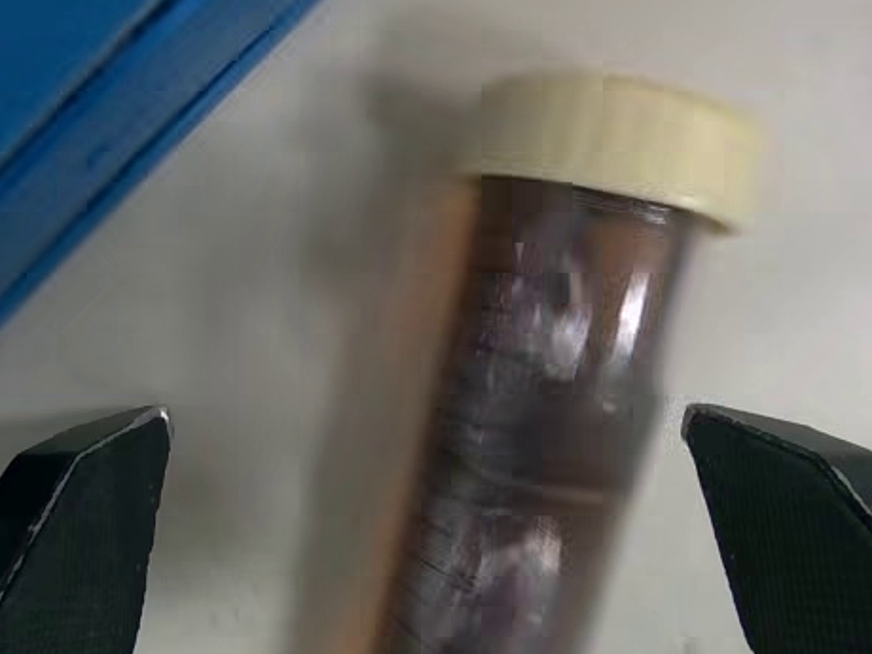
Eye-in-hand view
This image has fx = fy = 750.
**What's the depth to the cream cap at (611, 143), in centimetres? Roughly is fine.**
9

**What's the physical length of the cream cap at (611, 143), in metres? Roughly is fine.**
0.04

